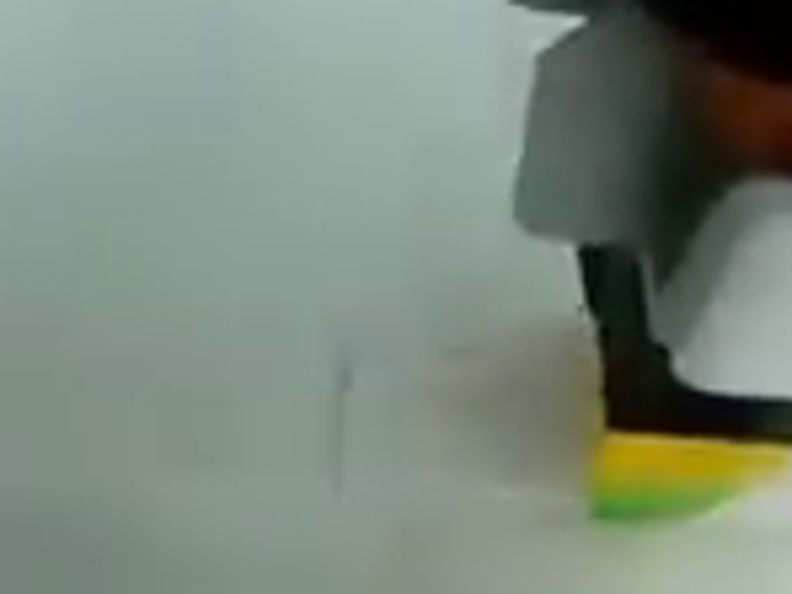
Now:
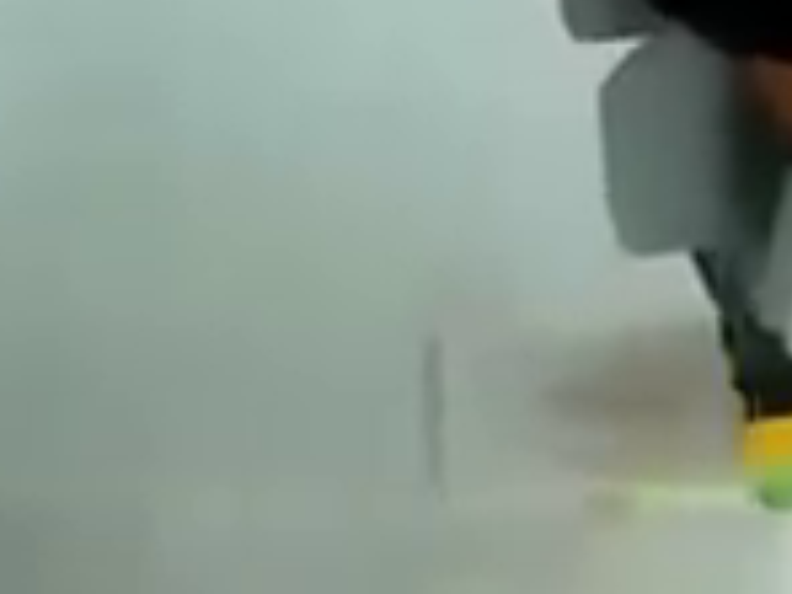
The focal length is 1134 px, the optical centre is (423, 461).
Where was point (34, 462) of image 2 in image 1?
[208, 475]
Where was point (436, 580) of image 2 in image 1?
out of view
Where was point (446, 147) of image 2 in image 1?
hidden
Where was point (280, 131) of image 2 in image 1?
[442, 147]
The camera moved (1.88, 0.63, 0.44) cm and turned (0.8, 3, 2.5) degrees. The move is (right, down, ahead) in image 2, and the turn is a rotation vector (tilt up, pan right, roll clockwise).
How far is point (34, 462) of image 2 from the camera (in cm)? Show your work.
Same point in image 1: (208, 475)
Lens distortion: too large to triangulate
Depth by eye ≈ 17.9 cm
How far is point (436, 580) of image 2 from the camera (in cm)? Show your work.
Same point in image 1: out of view, so can't triangulate
Depth by eye ≈ 17.4 cm
